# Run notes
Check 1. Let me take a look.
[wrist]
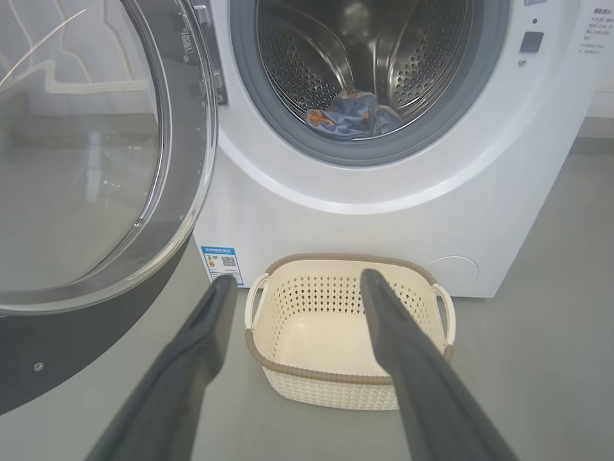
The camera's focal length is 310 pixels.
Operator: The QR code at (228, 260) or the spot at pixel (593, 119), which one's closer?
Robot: the QR code at (228, 260)
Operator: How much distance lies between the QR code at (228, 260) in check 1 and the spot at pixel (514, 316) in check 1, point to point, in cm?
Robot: approximately 53.7 cm
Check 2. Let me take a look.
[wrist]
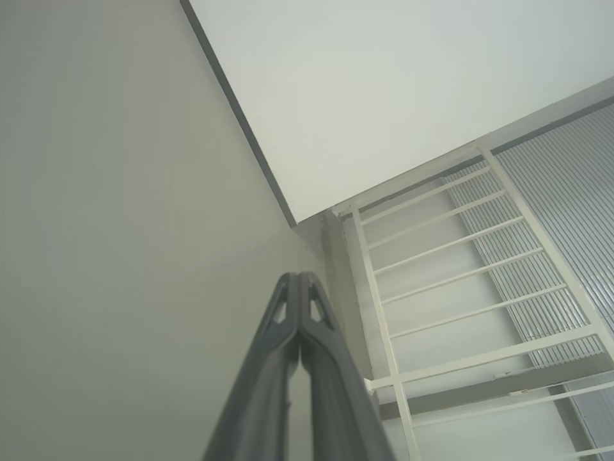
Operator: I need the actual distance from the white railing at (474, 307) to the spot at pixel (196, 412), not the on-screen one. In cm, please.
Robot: approximately 105.4 cm
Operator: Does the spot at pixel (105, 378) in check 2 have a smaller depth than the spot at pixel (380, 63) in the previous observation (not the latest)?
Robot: yes
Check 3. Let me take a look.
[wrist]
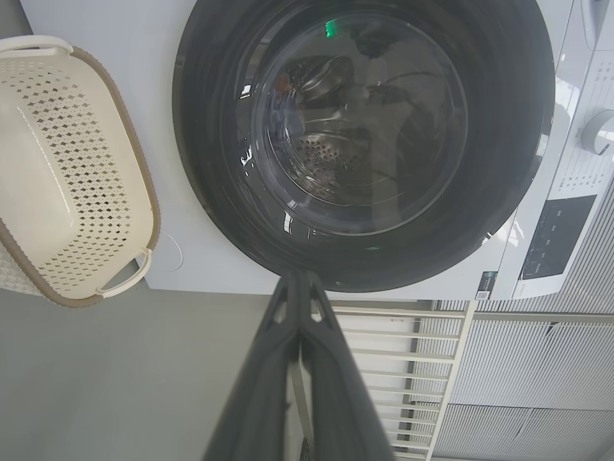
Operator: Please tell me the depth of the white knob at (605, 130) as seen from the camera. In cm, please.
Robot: approximately 34.6 cm
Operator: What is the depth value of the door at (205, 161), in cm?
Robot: approximately 42.2 cm
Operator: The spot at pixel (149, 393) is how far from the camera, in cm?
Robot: approximately 67.7 cm
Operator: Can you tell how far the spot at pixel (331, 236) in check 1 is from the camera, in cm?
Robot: approximately 52.7 cm
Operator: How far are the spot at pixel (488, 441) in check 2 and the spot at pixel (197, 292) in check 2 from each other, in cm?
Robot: approximately 110.5 cm
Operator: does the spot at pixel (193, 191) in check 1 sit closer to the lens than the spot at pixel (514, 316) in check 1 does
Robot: yes
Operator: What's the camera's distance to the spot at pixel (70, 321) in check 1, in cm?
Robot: approximately 26.0 cm
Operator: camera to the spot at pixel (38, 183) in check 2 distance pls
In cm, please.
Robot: approximately 56.8 cm
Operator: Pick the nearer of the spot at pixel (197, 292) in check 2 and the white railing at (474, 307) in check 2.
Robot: the spot at pixel (197, 292) in check 2
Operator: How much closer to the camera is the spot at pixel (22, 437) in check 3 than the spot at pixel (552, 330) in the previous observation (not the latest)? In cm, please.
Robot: 67.3 cm
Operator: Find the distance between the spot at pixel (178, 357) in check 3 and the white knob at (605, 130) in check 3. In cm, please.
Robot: approximately 90.5 cm
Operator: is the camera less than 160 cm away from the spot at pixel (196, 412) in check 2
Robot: yes
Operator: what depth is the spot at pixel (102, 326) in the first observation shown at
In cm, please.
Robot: approximately 29.3 cm
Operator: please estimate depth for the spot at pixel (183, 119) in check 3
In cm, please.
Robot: approximately 39.7 cm
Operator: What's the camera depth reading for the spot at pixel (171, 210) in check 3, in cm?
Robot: approximately 52.1 cm
